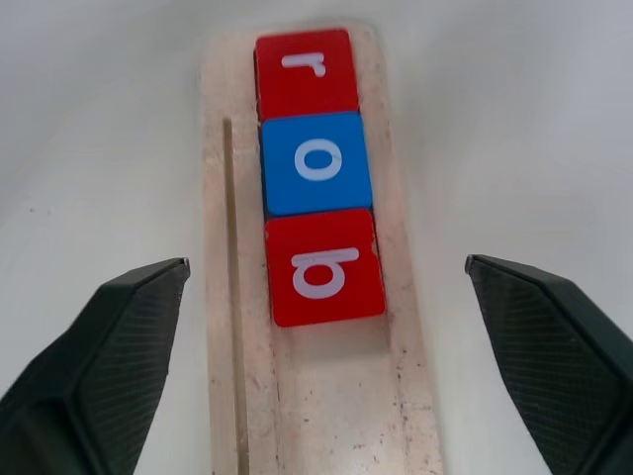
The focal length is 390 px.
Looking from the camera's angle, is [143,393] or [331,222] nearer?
[143,393]

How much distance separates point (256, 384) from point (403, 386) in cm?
4.6

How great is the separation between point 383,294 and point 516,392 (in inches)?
1.86

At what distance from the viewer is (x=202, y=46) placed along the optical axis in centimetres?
15.8

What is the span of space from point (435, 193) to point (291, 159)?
50 millimetres

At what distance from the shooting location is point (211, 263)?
0.435 feet

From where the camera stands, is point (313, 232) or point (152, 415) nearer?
point (152, 415)

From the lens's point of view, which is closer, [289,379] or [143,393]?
[143,393]

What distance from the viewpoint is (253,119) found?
145 millimetres

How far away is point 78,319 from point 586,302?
8.9 cm

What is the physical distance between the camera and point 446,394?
4.60 inches

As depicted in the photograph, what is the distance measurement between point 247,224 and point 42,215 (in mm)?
79

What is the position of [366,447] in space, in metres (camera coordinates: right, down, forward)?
(0.017, 0.064, 0.118)

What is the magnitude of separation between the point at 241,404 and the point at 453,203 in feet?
0.31

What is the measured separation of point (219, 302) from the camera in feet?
0.42

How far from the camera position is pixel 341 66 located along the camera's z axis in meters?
0.14

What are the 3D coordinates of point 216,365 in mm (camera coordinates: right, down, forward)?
(-30, 41, 125)

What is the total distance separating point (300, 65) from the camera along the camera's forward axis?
5.49 inches

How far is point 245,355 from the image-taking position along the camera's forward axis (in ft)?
0.41

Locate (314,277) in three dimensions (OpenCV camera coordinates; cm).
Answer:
(0.1, 1.2, 11.9)

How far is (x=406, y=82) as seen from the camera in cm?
14.5
